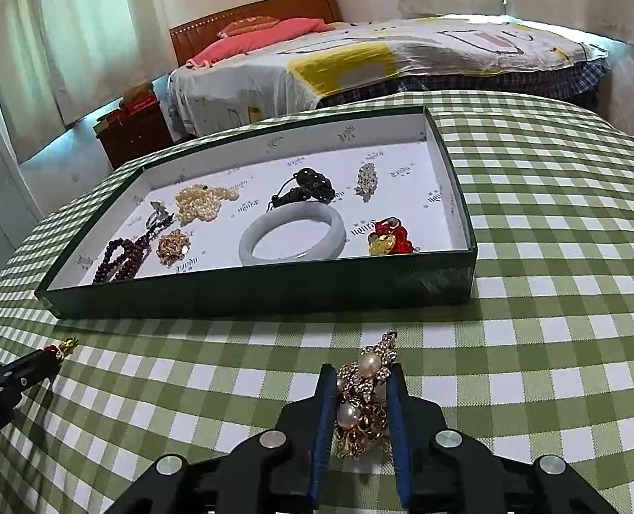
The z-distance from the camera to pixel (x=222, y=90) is 904 mm.
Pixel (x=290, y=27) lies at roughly 1867 mm from the camera.
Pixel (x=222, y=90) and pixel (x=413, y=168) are 856 mm apart.
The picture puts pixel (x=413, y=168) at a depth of 261 mm.
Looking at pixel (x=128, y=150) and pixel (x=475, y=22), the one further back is pixel (x=128, y=150).
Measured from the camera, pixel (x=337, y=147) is 320 mm away.
